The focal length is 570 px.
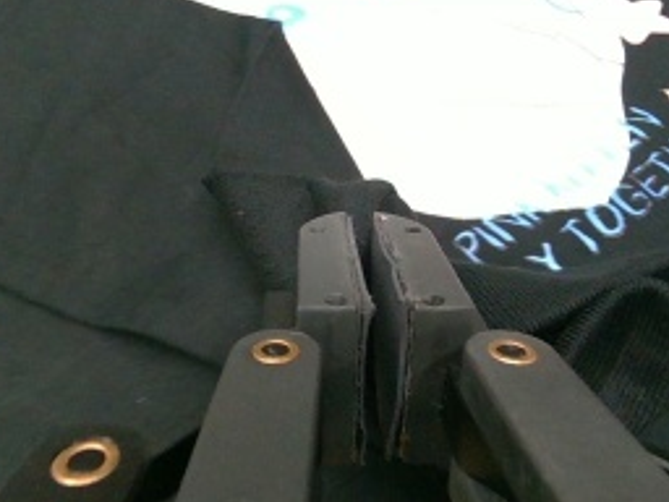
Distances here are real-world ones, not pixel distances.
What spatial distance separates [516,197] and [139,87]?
0.133 metres

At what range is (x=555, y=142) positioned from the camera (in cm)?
17.8

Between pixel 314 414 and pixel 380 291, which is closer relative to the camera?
pixel 314 414

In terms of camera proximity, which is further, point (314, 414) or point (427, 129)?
point (427, 129)

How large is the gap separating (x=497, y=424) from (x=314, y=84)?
0.153m

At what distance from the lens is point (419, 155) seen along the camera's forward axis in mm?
176

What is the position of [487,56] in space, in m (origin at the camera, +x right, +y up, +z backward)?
(0.053, 0.068, -0.198)

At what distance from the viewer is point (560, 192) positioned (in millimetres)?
168

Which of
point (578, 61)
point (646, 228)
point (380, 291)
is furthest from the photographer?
point (578, 61)

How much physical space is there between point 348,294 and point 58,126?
0.152 meters

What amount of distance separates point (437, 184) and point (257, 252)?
0.193 ft

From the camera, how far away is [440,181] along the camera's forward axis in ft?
0.560

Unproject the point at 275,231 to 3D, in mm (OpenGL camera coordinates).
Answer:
(-16, 5, -150)

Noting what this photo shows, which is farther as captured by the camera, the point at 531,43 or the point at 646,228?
the point at 531,43

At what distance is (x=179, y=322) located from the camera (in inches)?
5.59

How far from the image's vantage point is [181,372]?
13.5cm

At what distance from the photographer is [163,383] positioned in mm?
133

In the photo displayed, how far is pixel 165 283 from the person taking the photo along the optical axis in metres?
0.154

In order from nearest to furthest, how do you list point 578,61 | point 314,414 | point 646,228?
point 314,414, point 646,228, point 578,61

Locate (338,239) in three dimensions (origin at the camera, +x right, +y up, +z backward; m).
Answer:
(0.001, 0.002, -0.104)

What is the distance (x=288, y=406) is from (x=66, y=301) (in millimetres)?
114

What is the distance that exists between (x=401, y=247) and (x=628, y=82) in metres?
0.138

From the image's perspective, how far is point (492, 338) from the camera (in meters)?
0.076
